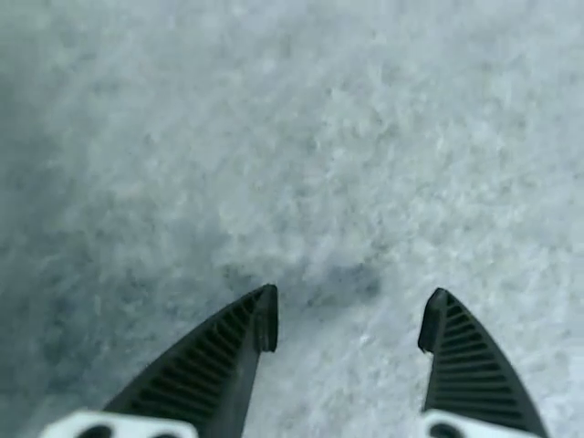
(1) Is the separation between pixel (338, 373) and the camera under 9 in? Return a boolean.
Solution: true
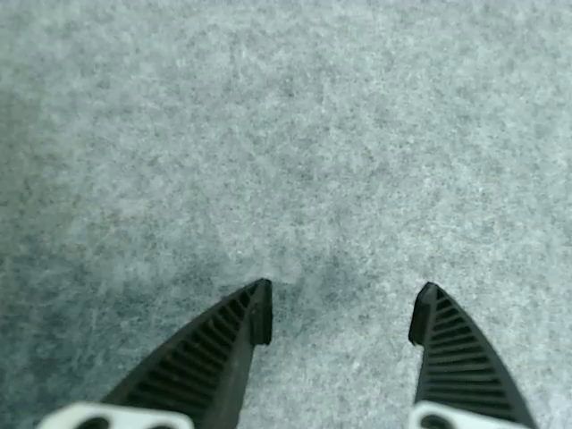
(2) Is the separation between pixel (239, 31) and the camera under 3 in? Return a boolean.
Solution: false
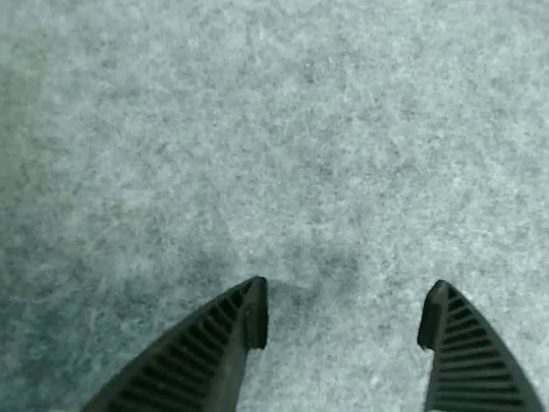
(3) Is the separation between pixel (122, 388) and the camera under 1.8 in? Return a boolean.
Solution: false
